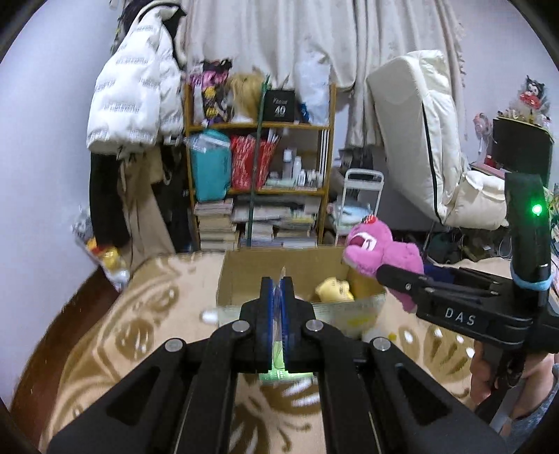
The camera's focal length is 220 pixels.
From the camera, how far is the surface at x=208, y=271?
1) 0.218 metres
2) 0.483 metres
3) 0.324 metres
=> 2
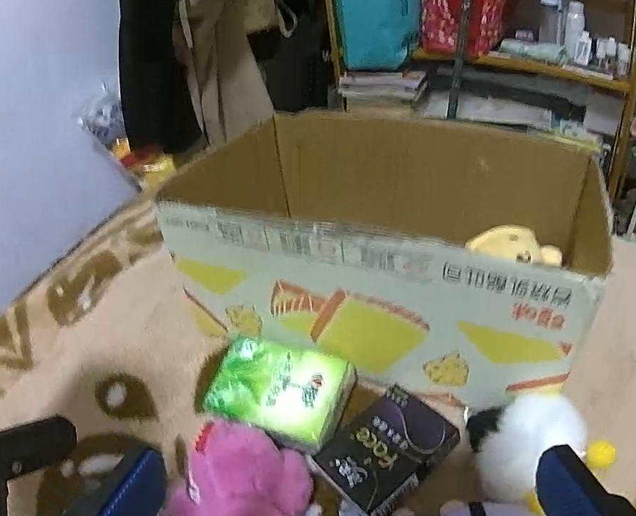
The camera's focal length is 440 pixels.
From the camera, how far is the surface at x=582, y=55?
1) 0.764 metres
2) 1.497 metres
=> 1
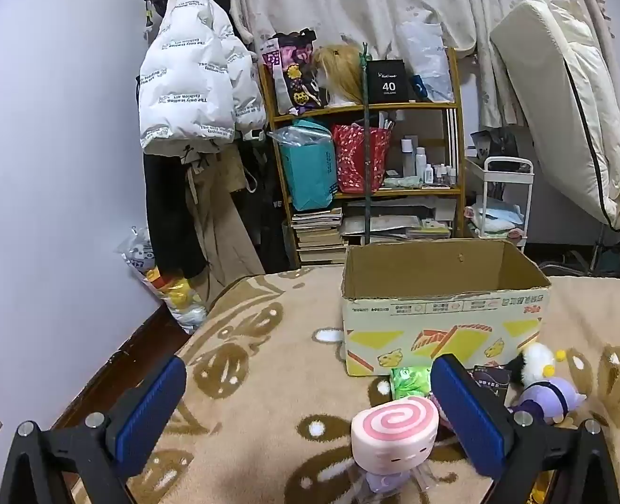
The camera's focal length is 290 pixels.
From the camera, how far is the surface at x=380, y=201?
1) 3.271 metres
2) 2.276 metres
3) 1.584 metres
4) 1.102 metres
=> 4
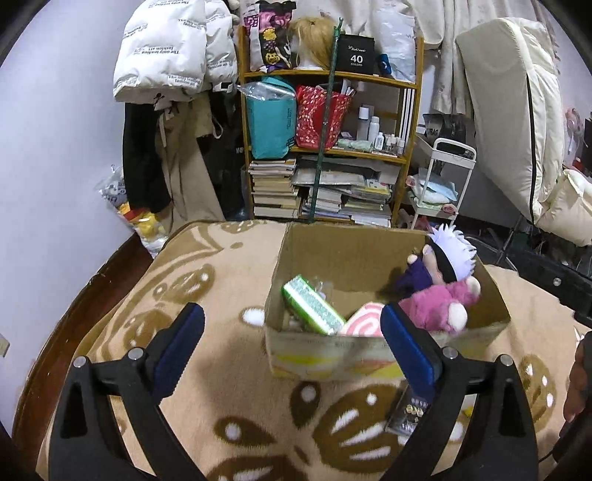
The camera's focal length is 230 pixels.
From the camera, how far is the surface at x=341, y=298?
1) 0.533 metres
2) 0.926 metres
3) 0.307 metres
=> 3
